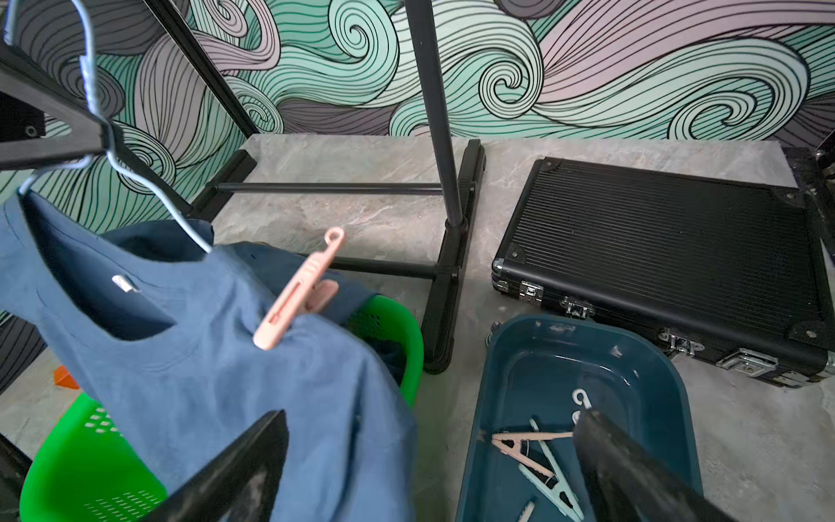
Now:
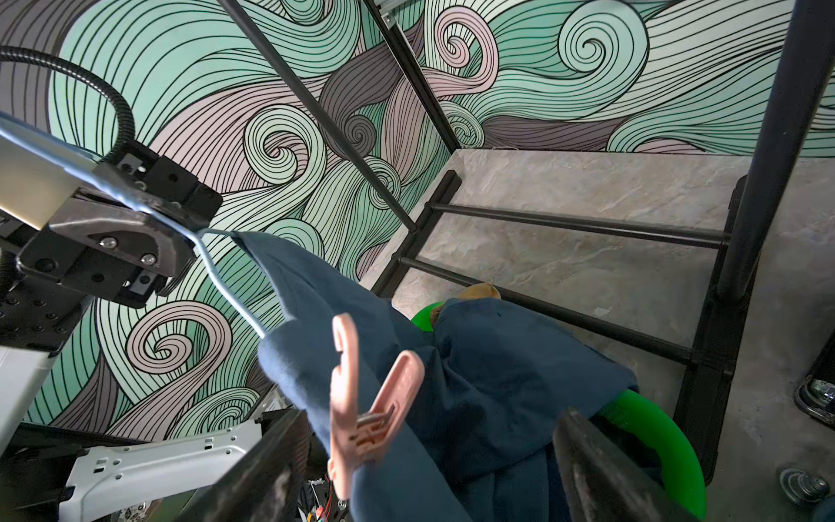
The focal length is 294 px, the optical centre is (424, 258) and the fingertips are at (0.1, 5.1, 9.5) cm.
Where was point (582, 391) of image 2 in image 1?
[340, 303]
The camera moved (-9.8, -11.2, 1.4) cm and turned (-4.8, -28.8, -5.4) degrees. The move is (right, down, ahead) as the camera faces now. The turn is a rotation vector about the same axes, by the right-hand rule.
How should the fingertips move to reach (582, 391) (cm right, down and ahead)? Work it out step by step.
Same point in image 1: (340, 303)
Lens distortion: small
Without the rotation = (340, 303) rotated by (4.8, 28.8, 5.4) degrees = (488, 276)
Shift in y = 276 − 391 = -115 px
Pixels from centre = 276 − 258 = 18 px
Depth = (focal length × move down − pixels from centre × move ahead) ÷ shift = (294 × (-11.2) − 18 × 1.4) ÷ (-115) = (-3292.8 − 25.2) ÷ (-115) = -3318 ÷ (-115) = 28.9 cm
Right of the camera ≈ 15.5 cm
Down from the camera ≈ 12.2 cm
Offset = (right, down, depth) − fingertips = (15.5, 12.2, 28.9) − (0.1, 5.1, 9.5) = (15.4, 7.1, 19.4) cm
Between the fingers? no
